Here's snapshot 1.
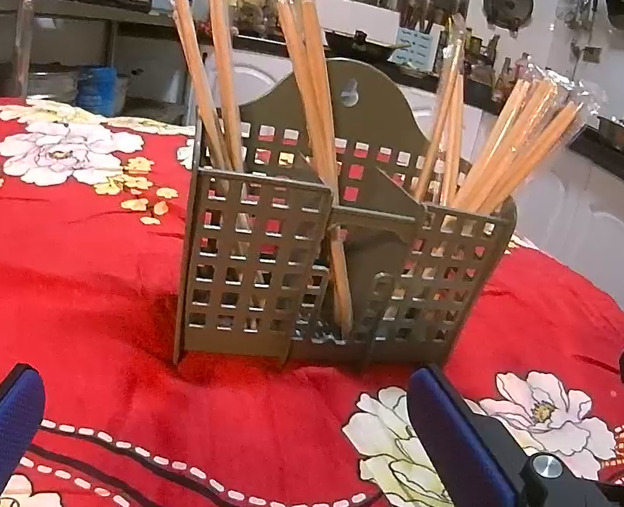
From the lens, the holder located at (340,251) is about 227 millimetres away.
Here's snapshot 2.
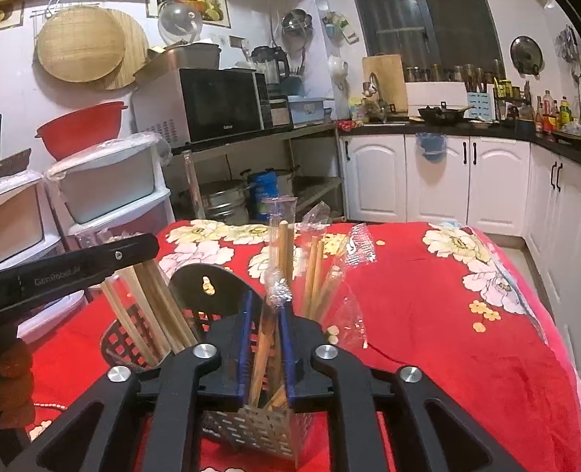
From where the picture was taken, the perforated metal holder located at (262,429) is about 157 millimetres away.
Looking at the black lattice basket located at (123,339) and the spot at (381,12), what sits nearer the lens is the black lattice basket located at (123,339).
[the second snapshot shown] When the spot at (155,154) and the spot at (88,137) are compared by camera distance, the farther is the spot at (155,154).
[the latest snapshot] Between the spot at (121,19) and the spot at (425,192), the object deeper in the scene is the spot at (425,192).
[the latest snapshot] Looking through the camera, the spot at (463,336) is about 270 millimetres away.
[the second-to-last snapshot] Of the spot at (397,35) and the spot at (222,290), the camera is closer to the spot at (222,290).
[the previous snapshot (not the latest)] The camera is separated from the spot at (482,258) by 244 millimetres.
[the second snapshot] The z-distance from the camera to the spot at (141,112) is 850 millimetres.
